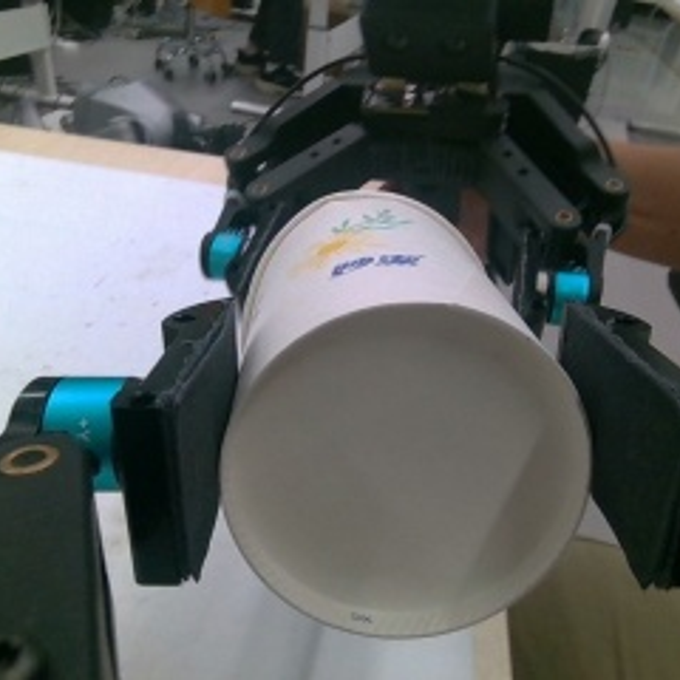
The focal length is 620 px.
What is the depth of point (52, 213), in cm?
46.5
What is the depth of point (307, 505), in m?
0.09
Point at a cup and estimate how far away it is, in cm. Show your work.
Location: (406, 443)
Edge pixels: (235, 535), (519, 323)
Size in pixels = √((519 - 235)² + (535 - 323)²) = 354 px
True size ≈ 5.0 cm
Depth = focal length × true size / size in pixels = 620 × 5.0 / 354 = 8.8 cm
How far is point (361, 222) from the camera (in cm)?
12.5
